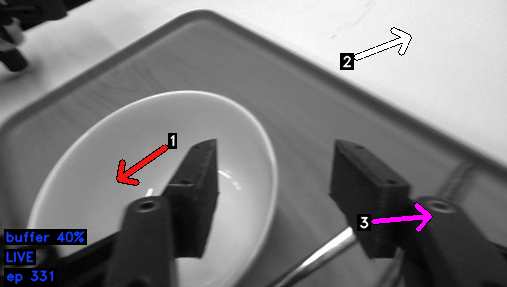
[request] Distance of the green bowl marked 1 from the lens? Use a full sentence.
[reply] The z-distance from the camera to the green bowl marked 1 is 170 millimetres.
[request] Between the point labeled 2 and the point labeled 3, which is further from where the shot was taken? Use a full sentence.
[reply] Of the point labeled 3 and the point labeled 2, the camera is farther from the point labeled 2.
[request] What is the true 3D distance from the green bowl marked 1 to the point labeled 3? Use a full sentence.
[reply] Taking depth into account, the green bowl marked 1 and the point labeled 3 are 169 millimetres apart.
